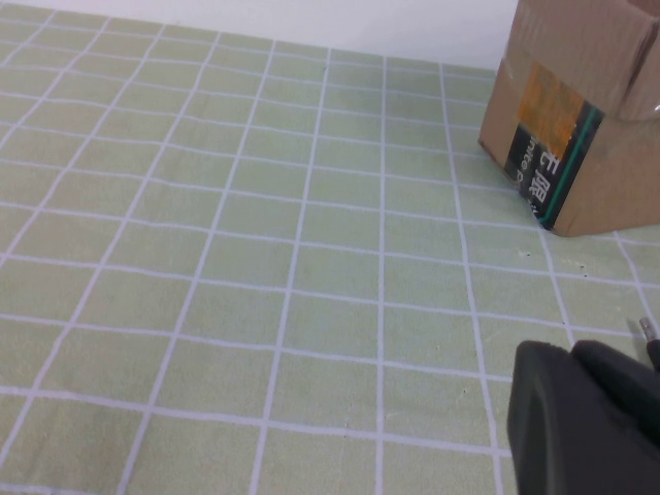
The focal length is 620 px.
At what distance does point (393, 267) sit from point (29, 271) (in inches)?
7.31

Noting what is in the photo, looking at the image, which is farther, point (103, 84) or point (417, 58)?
point (417, 58)

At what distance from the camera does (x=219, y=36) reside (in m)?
0.537

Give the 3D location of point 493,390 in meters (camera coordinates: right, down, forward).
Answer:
(0.076, 0.059, 0.286)

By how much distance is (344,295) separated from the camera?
322mm

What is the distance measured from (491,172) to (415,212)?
3.02 inches

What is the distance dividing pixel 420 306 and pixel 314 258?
63 mm

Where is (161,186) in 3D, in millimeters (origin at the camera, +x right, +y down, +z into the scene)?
(-98, -45, 374)

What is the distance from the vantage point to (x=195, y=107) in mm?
448

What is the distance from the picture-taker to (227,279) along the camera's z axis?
0.321m

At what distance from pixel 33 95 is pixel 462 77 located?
1.090ft

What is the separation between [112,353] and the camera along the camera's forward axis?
0.916 ft

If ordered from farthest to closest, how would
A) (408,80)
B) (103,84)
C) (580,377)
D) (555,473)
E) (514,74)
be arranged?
(408,80) > (103,84) > (514,74) > (580,377) > (555,473)

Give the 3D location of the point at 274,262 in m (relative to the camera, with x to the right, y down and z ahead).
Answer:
(-0.028, 0.001, 0.335)

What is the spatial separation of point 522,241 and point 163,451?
23.5 centimetres

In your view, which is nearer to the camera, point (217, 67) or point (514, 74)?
point (514, 74)

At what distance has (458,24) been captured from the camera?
1.717ft

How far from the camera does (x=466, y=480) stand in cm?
25.1

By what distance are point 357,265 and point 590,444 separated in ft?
0.877

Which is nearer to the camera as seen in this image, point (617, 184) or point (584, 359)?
point (584, 359)

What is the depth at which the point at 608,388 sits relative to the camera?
0.094 m

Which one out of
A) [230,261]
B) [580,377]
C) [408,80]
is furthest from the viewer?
[408,80]

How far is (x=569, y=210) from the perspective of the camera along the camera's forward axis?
1.185ft
